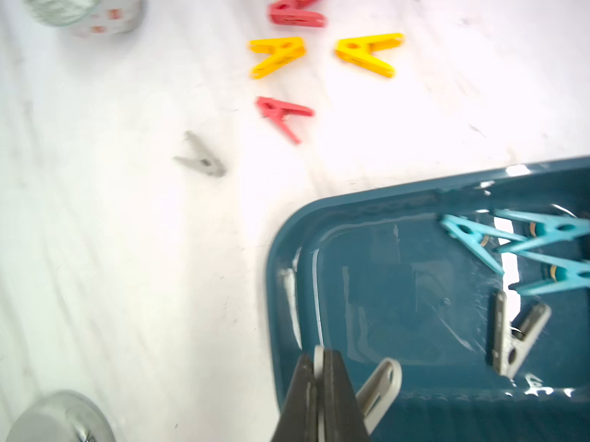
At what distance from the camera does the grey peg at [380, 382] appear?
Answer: 9.8 centimetres
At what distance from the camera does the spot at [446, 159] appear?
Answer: 18.6 centimetres
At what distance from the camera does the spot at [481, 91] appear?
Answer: 18.0 centimetres
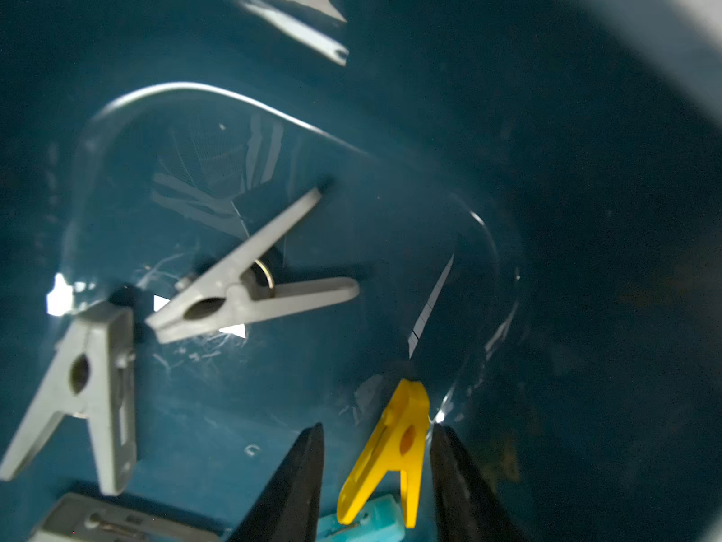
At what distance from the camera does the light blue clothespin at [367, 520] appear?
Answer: 12.0 centimetres
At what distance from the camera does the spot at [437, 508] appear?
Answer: 8.7 centimetres
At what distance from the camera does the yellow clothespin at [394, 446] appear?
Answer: 10.8 centimetres
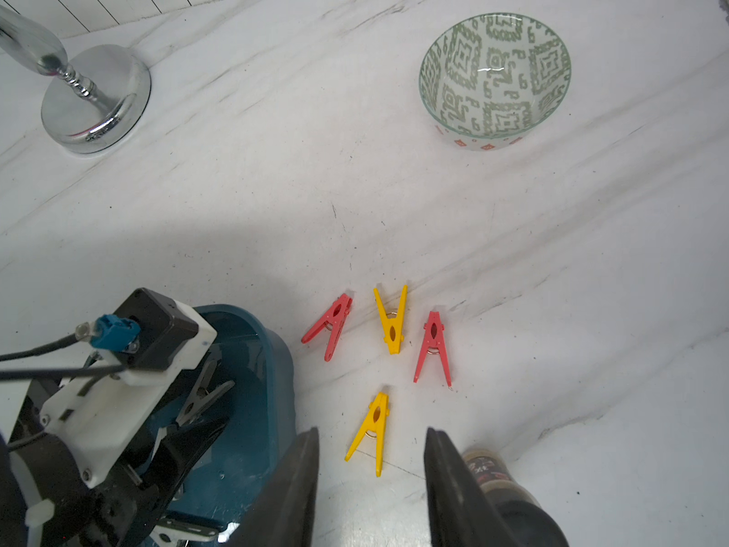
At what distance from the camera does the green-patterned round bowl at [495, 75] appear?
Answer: 29.5 centimetres
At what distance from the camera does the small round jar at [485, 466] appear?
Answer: 19.8 centimetres
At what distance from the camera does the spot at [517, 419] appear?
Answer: 23.3 centimetres
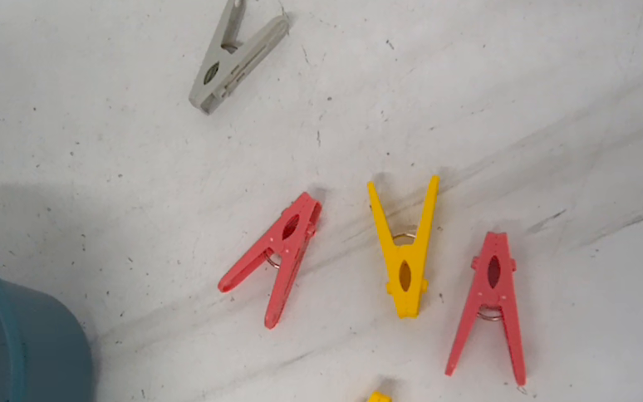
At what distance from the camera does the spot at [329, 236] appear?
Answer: 24.9 centimetres
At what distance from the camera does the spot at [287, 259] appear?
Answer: 23.9 centimetres
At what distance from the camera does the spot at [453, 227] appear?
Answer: 23.9 centimetres
